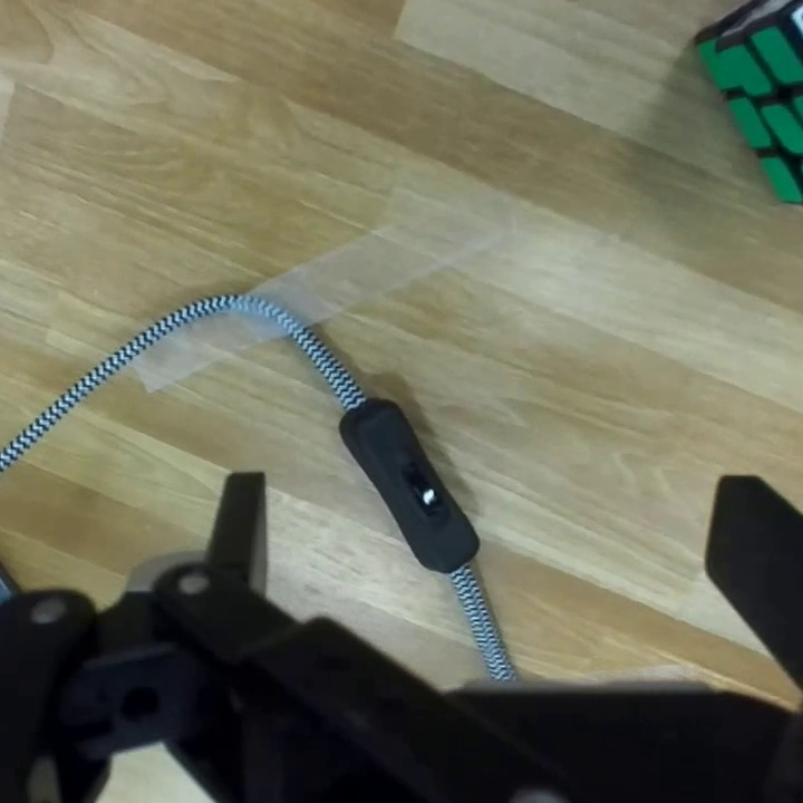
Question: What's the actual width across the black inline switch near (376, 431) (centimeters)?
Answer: Roughly 1.8 cm.

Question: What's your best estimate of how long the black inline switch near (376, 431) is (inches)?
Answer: Roughly 2.3 in.

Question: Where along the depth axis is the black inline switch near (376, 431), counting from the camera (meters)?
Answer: Roughly 0.245 m.

